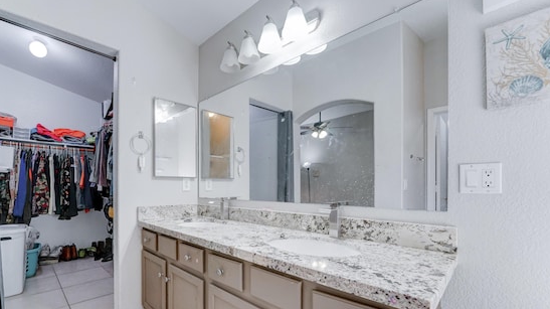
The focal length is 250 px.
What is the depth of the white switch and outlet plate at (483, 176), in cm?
94.7
